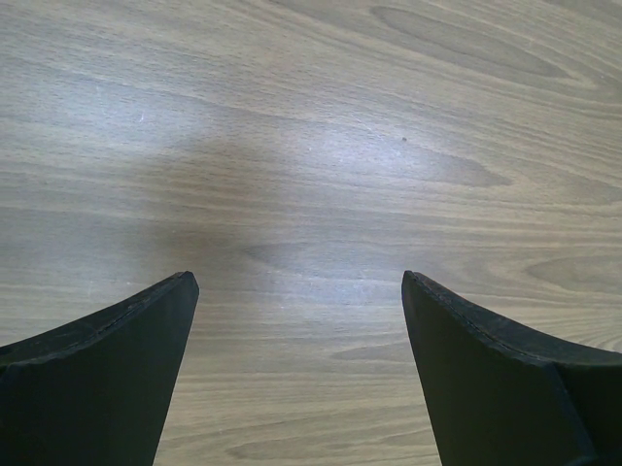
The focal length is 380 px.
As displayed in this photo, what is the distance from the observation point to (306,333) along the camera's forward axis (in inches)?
9.69

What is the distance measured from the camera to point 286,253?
23.1 cm

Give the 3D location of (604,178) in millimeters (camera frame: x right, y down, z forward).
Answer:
(229, -48, 296)

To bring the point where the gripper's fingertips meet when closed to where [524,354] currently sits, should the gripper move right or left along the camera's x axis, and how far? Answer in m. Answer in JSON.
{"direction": "right", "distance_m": 0.045}

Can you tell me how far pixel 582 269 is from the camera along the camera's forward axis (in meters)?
0.309

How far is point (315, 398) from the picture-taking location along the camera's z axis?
25.8 centimetres

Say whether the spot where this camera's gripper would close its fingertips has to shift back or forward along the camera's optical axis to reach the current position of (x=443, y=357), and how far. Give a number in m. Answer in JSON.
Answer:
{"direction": "back", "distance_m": 0.042}

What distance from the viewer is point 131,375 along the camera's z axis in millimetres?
99

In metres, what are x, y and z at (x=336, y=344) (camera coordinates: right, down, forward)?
(0.015, 0.071, 0.254)

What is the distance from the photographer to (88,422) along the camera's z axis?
8.1 centimetres

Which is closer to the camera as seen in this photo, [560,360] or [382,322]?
[560,360]

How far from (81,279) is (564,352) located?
0.214 m

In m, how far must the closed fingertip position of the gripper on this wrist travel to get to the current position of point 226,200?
0.087

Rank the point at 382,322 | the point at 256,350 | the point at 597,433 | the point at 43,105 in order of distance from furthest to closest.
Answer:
the point at 382,322, the point at 256,350, the point at 43,105, the point at 597,433

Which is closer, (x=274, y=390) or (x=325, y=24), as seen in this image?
(x=325, y=24)

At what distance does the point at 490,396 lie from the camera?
0.261 feet

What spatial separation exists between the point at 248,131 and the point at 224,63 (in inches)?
1.44

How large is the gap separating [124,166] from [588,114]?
1.041ft

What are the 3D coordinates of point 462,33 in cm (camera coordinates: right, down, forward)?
(9.3, -12.9, 23.6)

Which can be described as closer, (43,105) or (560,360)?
(560,360)

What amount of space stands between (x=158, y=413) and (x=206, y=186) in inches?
4.94

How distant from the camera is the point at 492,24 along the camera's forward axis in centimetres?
24.1

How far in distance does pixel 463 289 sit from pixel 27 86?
0.935ft

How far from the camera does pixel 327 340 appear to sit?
0.826ft

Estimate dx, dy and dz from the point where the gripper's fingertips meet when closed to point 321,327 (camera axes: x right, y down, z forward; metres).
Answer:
(0.011, 0.042, 0.099)

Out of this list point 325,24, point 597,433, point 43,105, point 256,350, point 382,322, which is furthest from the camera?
point 382,322
